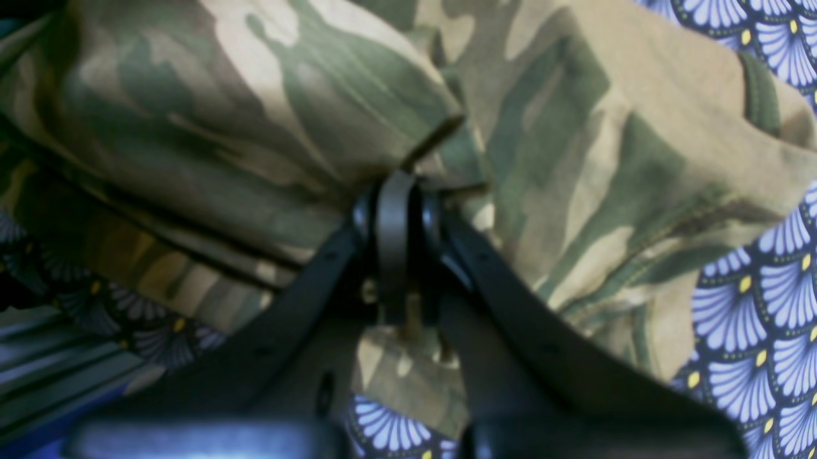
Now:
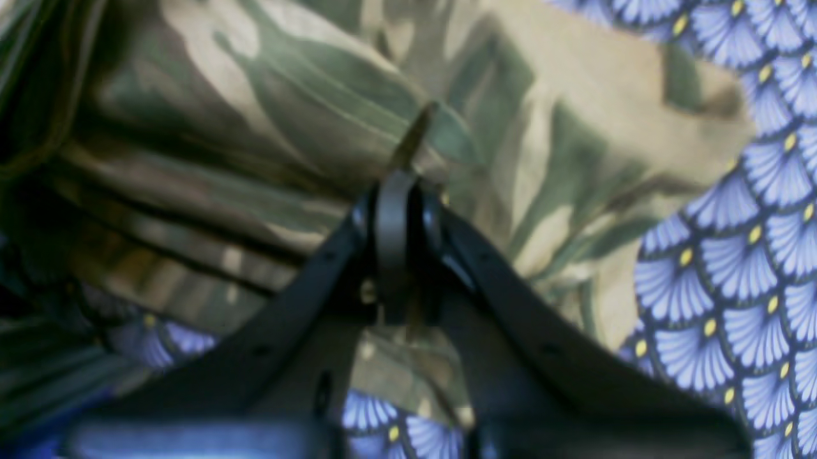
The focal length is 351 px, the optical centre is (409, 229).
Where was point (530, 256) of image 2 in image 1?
[580, 277]
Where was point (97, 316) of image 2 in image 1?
[125, 319]
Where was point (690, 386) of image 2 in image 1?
[737, 418]
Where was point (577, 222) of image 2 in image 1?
[637, 244]
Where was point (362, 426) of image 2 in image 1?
[394, 447]
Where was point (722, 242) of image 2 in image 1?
[779, 269]
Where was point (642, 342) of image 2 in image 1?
[695, 372]
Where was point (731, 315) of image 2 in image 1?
[780, 345]
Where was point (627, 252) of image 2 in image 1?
[688, 277]
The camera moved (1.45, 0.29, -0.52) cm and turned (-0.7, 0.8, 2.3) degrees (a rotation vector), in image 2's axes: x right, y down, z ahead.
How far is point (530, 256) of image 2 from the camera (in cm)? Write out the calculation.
Match in image 1: (580, 277)
Lens distortion: small
Without the rotation = (580, 277) rotated by (0.7, -0.8, -2.3) degrees = (575, 266)
Disparity in x = 575 - 530 = 45 px
Pixels from centre = 575 - 409 = 166 px
Depth = (focal length * move right - pixels from centre * move ahead) / disparity = (351 * 1.45 - 166 * (-0.52)) / 45 = (508.95 - (-86.32)) / 45 = 595.27 / 45 = 13.2 cm
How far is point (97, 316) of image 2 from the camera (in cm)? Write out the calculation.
Match in image 1: (125, 319)
Lens distortion: small
Without the rotation = (125, 319) rotated by (0.7, -0.8, -2.3) degrees = (122, 327)
Disparity in x = 122 - 97 = 25 px
Pixels from centre = 122 - 409 = -287 px
Depth = (focal length * move right - pixels from centre * move ahead) / disparity = (351 * 1.45 - (-287) * (-0.52)) / 25 = (508.95 - 149.24) / 25 = 359.71 / 25 = 14.4 cm
